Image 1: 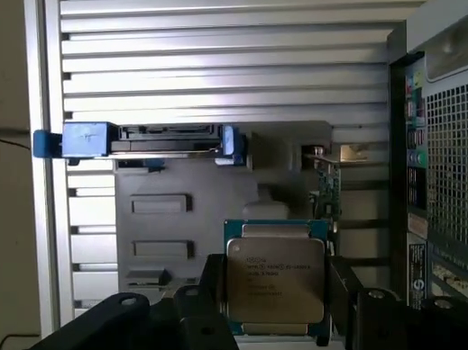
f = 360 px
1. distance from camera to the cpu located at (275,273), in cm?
14.3 cm
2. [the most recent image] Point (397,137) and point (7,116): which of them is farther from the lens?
point (7,116)
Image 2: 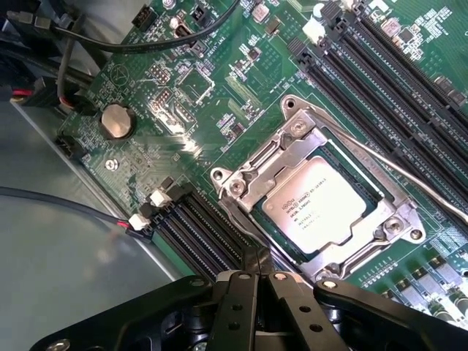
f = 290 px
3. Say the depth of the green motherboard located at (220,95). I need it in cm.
16.1 cm
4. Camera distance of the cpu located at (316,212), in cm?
15.1 cm
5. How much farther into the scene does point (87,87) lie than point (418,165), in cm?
4.6 cm
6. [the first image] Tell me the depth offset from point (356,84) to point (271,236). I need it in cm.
-19.9 cm
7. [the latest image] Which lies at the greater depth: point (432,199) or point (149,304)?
point (432,199)
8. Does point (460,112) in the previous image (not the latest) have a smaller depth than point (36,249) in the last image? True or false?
false
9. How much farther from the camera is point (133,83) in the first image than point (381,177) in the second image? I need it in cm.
21.5 cm
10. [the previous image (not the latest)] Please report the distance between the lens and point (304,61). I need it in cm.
34.6 cm
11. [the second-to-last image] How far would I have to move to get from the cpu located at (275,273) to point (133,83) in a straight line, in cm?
28.1 cm
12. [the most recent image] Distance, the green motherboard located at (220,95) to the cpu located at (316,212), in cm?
8.2 cm
